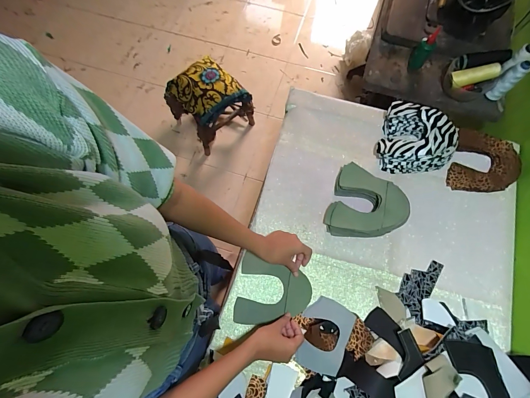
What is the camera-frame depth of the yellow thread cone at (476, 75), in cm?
73.8
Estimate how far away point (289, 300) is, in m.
0.613
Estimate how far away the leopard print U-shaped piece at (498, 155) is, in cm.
69.9
